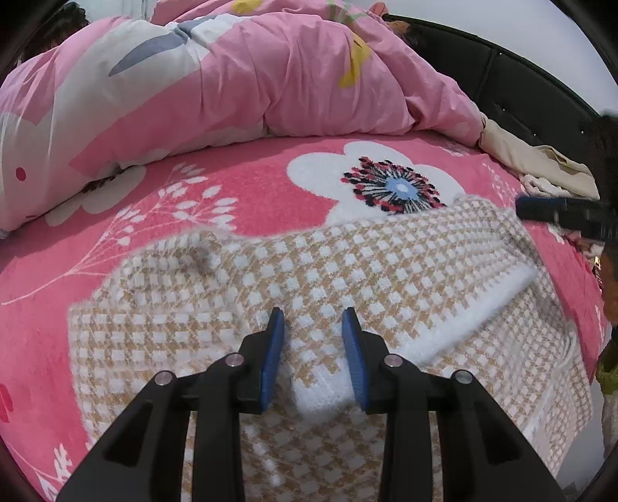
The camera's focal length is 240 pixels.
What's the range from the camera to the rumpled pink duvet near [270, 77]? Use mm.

Approximately 216 mm

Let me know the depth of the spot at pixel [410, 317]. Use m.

Approximately 0.123 m

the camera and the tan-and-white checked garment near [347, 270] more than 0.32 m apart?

No

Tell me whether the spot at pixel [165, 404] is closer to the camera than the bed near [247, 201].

Yes

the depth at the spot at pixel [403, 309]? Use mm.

Approximately 127 mm

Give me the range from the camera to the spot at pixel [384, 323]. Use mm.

Approximately 122 mm

